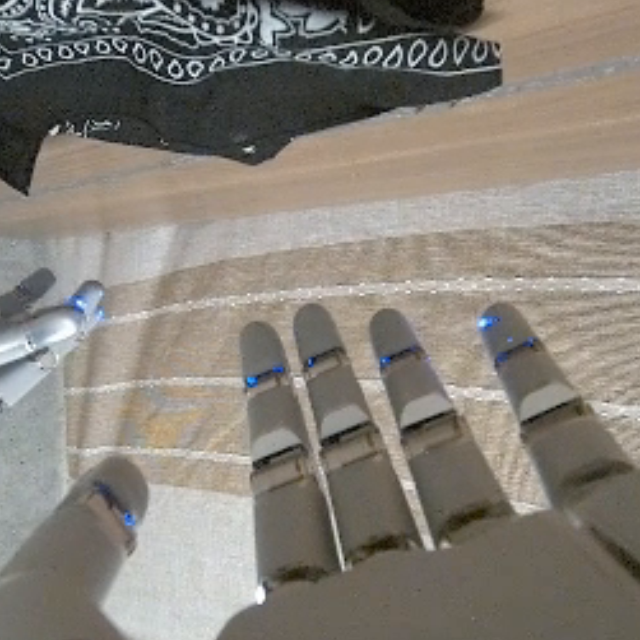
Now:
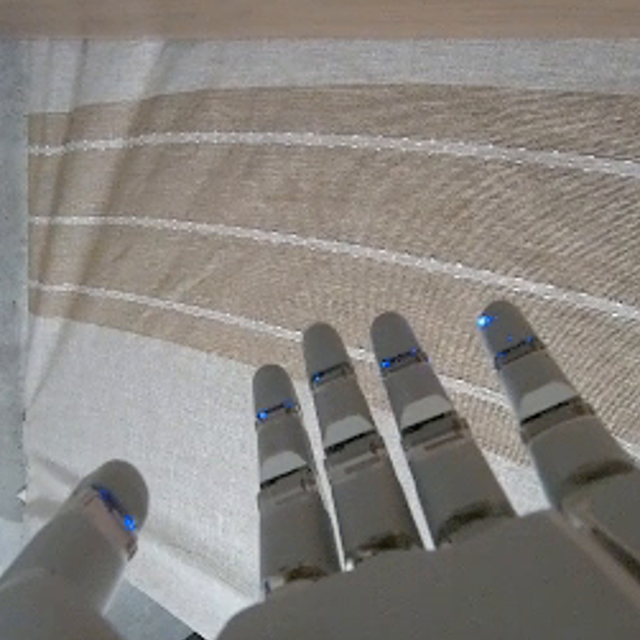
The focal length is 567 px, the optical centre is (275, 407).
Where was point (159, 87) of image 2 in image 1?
[176, 264]
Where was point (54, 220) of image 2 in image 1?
[89, 390]
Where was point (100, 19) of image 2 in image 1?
[121, 218]
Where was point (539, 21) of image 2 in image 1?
[513, 174]
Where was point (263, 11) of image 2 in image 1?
[265, 197]
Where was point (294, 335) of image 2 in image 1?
hidden
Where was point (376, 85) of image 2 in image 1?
[373, 239]
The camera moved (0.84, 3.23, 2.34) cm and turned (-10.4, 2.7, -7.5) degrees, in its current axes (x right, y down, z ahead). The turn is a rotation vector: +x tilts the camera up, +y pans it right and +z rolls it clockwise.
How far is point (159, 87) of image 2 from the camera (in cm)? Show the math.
In image 1: (176, 264)
Lens distortion: small, but non-square pixels can throw off triangulation
Estimated depth ≈ 79.7 cm
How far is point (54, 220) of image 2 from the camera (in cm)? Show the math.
In image 1: (89, 390)
Lens distortion: small, but non-square pixels can throw off triangulation
Estimated depth ≈ 99.0 cm
